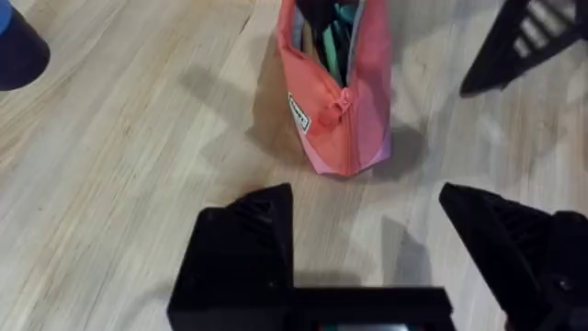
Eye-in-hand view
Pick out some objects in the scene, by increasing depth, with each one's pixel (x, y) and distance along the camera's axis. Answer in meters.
- coral pink pencil case: [344, 131]; 0.269 m
- dark blue cup: [24, 55]; 0.322 m

